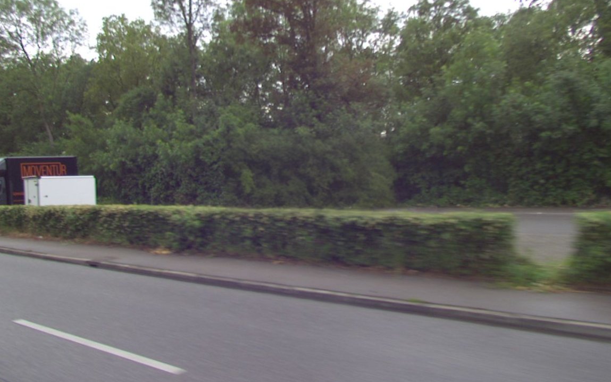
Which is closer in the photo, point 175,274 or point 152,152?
point 175,274

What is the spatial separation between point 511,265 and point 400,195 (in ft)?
69.3

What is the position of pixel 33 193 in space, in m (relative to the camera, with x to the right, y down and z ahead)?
(-11.03, 0.09, 20.43)

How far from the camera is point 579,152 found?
2236 cm

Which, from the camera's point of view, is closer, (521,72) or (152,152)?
(521,72)

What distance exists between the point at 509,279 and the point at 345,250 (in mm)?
2606

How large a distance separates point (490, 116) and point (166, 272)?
18689 mm

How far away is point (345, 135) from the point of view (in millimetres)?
28683

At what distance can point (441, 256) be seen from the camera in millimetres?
8123

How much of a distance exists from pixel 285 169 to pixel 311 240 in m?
17.9

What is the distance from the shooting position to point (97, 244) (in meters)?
13.4

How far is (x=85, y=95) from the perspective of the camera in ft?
141

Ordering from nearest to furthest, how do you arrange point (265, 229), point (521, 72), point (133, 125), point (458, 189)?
point (265, 229)
point (458, 189)
point (521, 72)
point (133, 125)

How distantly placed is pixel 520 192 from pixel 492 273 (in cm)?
1756

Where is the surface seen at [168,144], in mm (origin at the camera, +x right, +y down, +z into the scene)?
(-8206, -2700, 31110)

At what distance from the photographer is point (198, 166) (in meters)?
29.1

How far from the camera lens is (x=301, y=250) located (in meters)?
9.52

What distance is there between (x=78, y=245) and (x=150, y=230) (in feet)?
9.63

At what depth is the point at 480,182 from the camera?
2511 centimetres

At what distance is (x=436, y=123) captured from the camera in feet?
87.3

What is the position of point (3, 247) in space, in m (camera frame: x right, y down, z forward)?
(-8.50, 1.53, 14.12)

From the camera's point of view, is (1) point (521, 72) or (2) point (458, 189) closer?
(2) point (458, 189)

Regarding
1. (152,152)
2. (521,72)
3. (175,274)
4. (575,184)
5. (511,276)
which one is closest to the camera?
(511,276)
